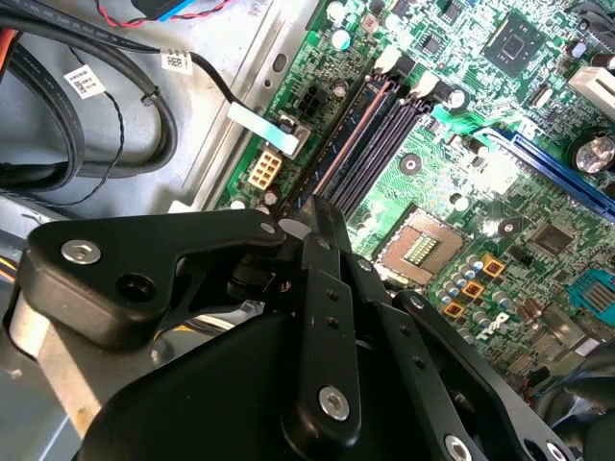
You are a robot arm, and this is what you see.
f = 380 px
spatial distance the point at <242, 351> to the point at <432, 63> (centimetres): 16.7
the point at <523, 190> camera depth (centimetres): 21.4
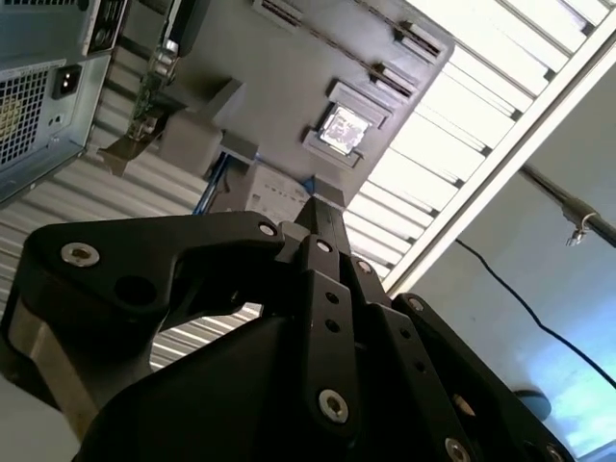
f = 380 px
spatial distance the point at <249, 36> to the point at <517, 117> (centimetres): 25.1
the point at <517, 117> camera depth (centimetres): 35.0
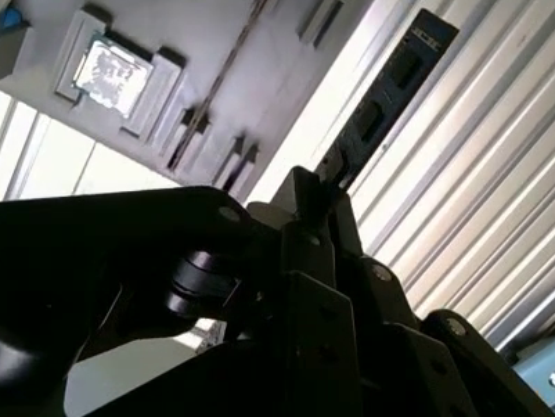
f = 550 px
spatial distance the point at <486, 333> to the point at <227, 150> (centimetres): 24.8
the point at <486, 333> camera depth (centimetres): 42.2
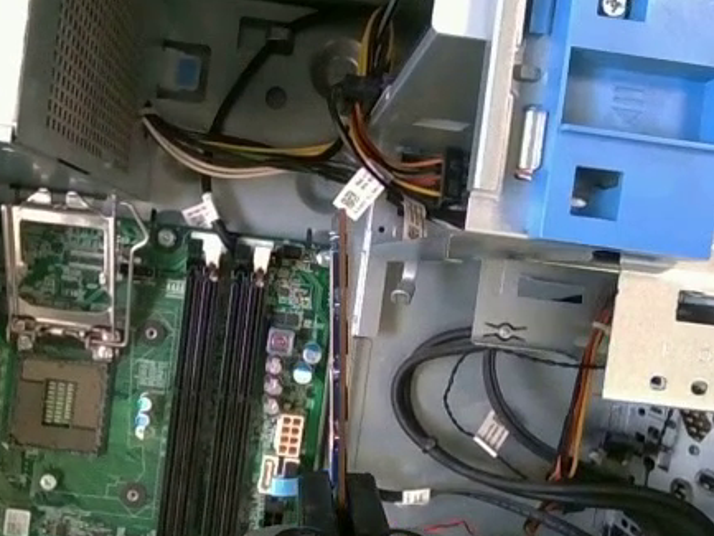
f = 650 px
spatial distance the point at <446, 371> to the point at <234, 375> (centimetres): 10.2
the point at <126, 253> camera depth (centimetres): 27.4
